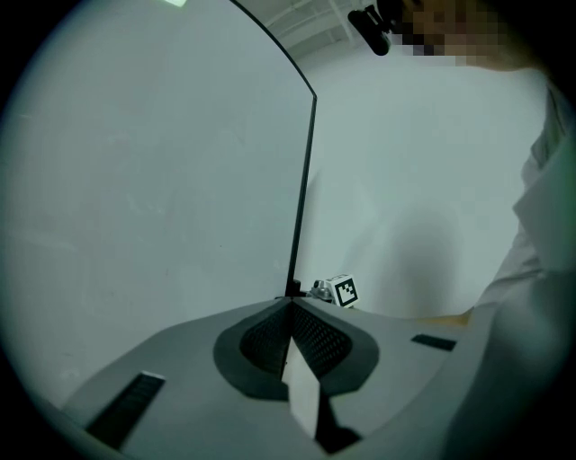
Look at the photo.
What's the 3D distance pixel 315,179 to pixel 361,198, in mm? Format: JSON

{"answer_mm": 248}

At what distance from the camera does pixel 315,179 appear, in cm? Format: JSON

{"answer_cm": 64.8}

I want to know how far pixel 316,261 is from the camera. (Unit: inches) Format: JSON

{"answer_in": 22.3}

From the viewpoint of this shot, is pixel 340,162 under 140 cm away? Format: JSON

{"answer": true}

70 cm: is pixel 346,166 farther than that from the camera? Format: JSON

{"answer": false}

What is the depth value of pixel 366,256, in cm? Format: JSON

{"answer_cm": 45.8}

